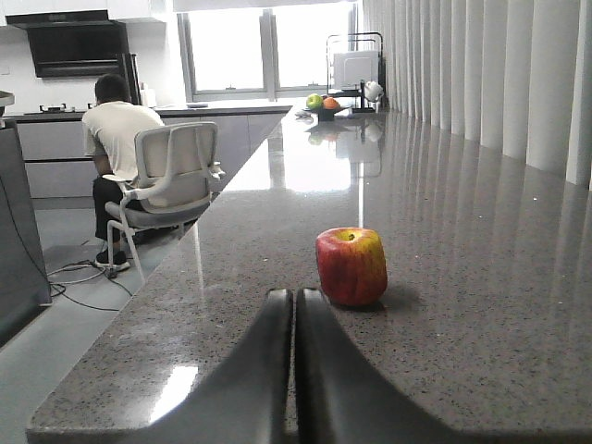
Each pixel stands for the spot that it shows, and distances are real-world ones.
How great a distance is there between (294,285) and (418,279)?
0.424ft

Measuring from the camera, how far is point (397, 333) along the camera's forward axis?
37.8 cm

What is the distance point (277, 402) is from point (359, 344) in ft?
1.019

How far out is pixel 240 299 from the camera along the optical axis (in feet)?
1.491

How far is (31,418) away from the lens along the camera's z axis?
1.001ft

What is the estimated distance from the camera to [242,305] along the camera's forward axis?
44.1cm

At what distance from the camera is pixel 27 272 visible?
2197 millimetres

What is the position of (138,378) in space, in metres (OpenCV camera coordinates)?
(-0.115, 0.127, 0.341)

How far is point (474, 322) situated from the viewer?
391 mm

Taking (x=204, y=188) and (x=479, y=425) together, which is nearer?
(x=479, y=425)

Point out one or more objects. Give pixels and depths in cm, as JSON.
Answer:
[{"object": "apple", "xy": [352, 266], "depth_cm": 40.2}, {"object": "speckled counter", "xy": [481, 305], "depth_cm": 41.8}]

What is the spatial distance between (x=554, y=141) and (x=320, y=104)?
1.462 m

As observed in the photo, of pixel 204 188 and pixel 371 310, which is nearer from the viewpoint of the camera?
pixel 371 310

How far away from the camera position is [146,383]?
33.5cm

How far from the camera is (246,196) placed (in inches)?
34.24

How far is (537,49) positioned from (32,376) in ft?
6.424

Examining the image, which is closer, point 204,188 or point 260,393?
point 260,393

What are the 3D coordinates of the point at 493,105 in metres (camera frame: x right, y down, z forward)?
(0.538, -0.272, 1.238)
